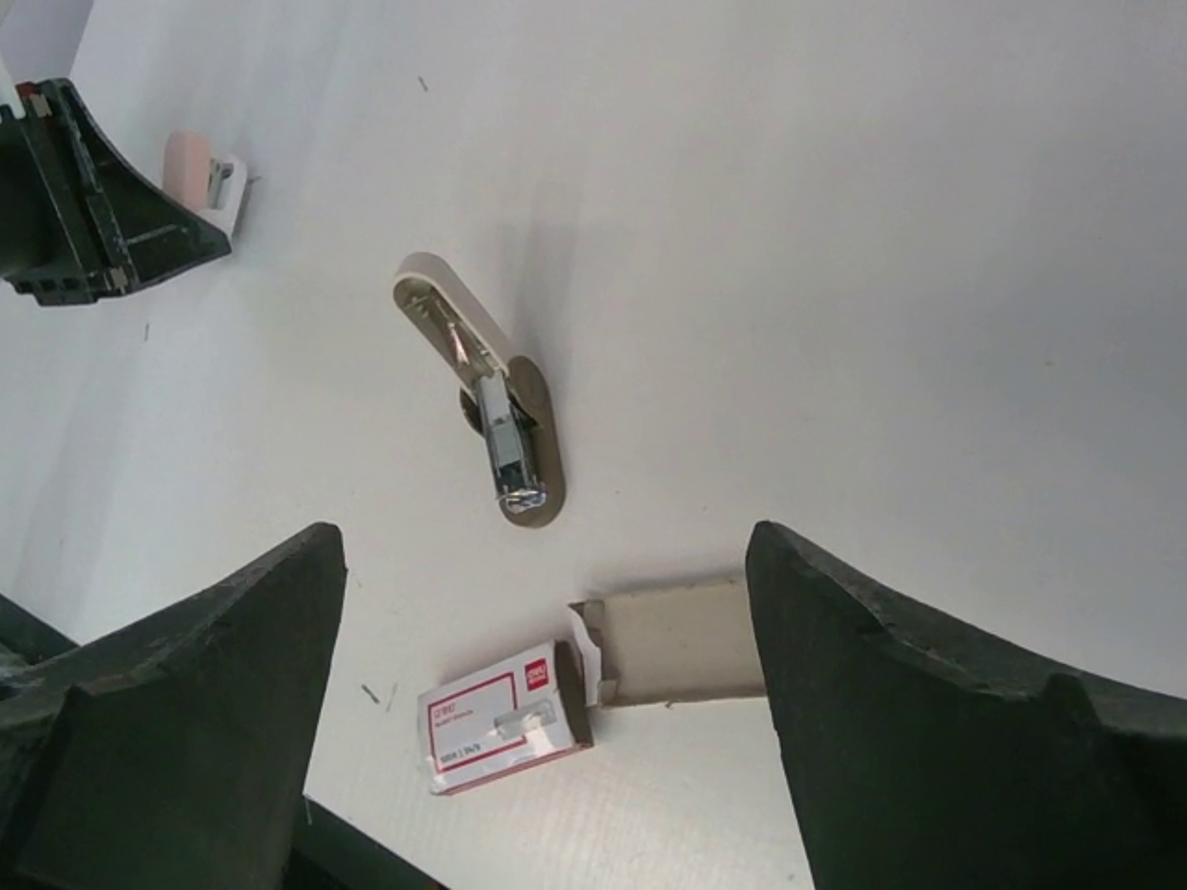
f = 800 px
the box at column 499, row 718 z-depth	28.8 cm
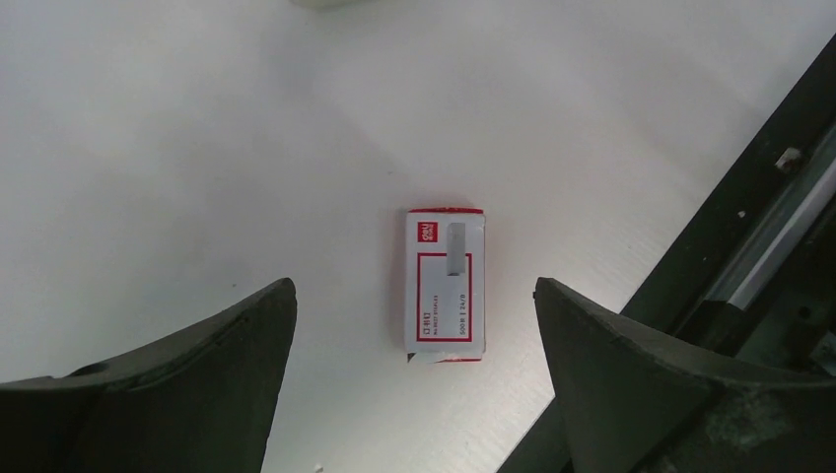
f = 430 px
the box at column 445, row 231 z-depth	20.8 cm
